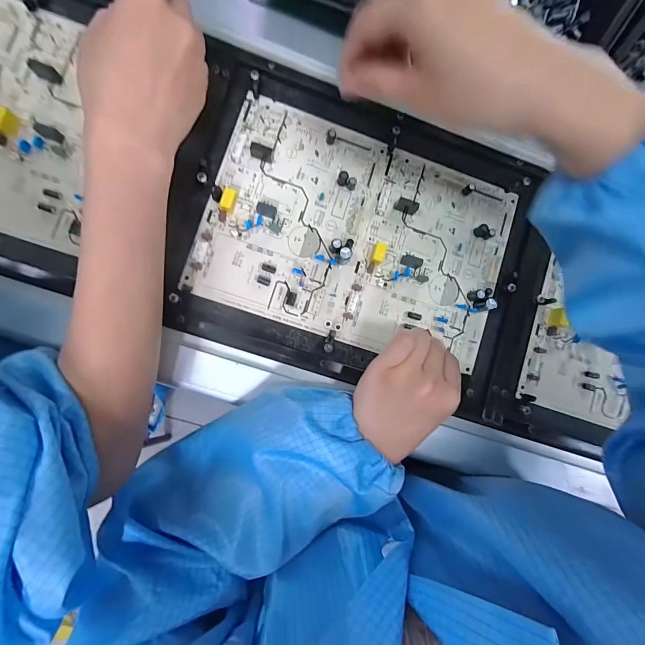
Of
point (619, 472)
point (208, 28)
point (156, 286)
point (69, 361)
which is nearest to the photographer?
point (69, 361)

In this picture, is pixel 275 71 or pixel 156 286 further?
pixel 275 71

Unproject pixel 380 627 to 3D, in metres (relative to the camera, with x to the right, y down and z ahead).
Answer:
(0.031, 0.164, 0.181)

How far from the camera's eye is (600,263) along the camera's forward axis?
0.205m

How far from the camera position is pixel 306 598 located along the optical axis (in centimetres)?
22.4

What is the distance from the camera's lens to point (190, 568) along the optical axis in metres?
0.253

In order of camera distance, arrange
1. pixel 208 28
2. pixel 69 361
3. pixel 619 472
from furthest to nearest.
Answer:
pixel 208 28
pixel 619 472
pixel 69 361

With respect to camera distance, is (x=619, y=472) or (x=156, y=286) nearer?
(x=156, y=286)

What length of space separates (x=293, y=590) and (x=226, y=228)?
0.958ft

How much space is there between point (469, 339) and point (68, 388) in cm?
32.6

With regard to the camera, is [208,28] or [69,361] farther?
[208,28]

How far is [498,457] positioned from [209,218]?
354mm

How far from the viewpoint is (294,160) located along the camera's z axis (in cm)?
32.3

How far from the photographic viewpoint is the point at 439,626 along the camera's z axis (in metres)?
0.184

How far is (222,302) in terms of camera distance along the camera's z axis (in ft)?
1.005

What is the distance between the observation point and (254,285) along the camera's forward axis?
0.311 metres

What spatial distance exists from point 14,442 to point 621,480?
0.399 meters

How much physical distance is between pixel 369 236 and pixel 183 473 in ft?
0.902

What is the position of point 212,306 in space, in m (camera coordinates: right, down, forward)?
(-0.100, -0.014, 0.306)

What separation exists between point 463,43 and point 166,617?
0.384 metres

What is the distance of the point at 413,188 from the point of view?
0.335 metres

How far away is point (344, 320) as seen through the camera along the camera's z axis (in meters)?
0.319

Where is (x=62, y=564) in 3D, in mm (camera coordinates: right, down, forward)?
(-123, 115, 159)
